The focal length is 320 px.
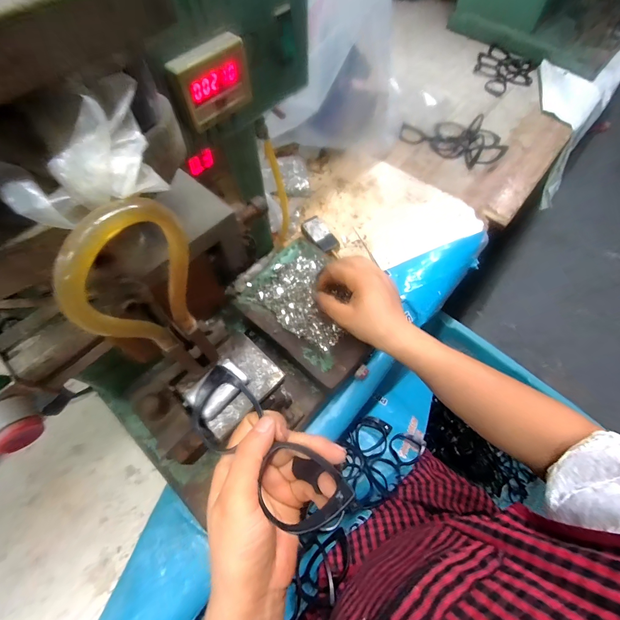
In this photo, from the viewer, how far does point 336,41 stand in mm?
382

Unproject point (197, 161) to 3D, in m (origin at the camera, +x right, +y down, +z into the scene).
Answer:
(-0.099, -0.131, 0.285)

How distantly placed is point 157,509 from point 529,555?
1.309ft

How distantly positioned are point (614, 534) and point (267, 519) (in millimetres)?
230

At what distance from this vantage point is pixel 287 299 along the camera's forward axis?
0.465 meters

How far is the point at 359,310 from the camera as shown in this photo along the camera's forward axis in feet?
1.271

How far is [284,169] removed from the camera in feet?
2.251

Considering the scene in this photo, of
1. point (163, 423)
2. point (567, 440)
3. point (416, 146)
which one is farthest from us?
point (416, 146)

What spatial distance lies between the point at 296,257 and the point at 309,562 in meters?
0.425

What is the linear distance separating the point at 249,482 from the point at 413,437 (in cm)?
45.9

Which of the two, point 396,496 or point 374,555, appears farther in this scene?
point 396,496

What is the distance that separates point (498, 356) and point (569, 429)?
889 millimetres

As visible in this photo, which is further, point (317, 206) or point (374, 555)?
point (317, 206)

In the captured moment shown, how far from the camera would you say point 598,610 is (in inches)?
7.28

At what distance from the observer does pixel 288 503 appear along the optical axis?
0.838 ft

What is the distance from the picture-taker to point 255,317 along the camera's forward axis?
0.452m

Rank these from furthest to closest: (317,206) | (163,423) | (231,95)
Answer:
(317,206) > (163,423) > (231,95)

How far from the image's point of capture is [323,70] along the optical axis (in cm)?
40.7

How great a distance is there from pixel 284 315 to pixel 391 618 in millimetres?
323

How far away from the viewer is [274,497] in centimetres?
25.4

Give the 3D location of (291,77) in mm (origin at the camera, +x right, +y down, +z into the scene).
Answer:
(-14, -177, 247)

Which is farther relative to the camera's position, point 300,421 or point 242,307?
point 242,307

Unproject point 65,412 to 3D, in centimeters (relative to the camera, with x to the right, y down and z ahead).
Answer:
(-35.9, 15.0, 47.6)
